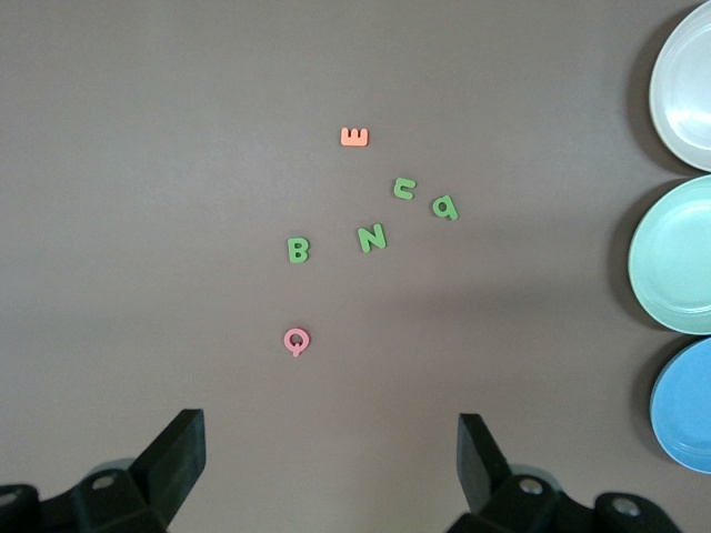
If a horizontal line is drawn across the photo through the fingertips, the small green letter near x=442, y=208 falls above it.
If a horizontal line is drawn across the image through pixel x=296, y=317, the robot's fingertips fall below it.
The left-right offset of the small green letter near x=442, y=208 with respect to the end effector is 11 cm right.
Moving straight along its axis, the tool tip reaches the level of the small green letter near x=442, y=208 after 39 cm.
